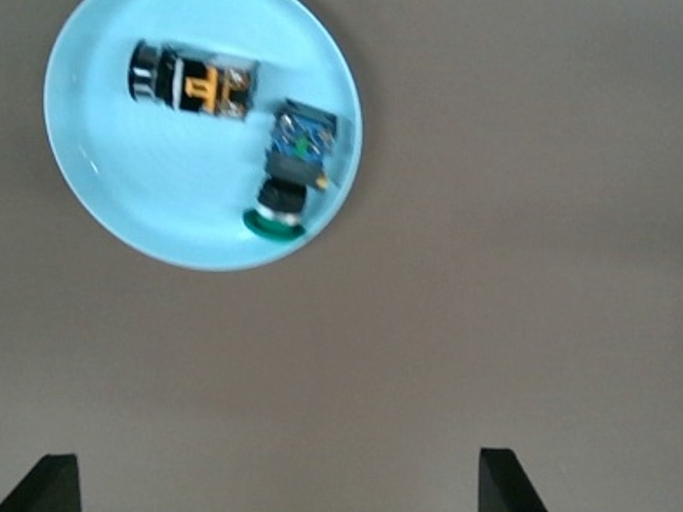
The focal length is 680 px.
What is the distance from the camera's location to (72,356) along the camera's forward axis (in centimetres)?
49.1

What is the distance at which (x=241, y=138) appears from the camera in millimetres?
403

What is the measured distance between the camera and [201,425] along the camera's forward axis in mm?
515

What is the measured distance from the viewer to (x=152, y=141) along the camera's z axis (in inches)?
16.04

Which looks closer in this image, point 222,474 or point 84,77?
point 84,77

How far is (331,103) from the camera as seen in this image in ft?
1.28

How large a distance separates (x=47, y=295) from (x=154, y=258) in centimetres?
8.5

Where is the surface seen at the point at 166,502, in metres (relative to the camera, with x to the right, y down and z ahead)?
(-0.142, 0.198, 0.555)

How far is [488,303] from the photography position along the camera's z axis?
454mm

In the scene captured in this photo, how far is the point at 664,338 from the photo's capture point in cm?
46.0

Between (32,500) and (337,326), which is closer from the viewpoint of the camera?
(32,500)

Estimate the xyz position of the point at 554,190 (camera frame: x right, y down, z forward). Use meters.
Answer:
(0.130, -0.040, 0.414)

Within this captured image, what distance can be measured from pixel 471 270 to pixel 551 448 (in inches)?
6.40

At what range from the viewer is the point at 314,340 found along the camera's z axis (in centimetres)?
47.4

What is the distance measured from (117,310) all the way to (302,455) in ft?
0.58

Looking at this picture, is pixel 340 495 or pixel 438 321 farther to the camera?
pixel 340 495

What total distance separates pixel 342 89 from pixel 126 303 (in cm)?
21.5

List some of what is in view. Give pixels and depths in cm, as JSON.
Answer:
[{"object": "blue plate", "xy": [112, 176], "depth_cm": 41.9}]
